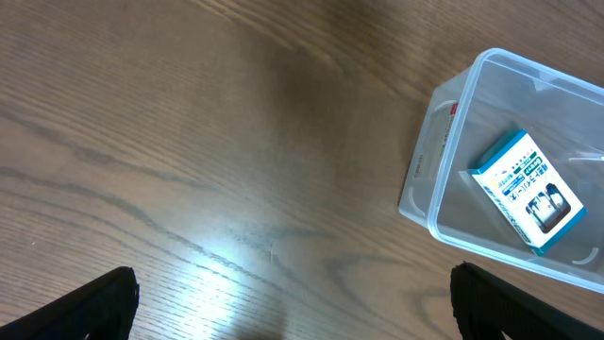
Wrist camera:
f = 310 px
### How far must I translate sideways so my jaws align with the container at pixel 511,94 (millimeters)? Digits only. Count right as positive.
+256

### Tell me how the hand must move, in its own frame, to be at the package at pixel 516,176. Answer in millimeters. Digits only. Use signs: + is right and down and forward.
+245, +88, +242

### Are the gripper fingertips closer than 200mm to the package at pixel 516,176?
no

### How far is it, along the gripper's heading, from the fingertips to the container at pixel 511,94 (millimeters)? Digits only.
309

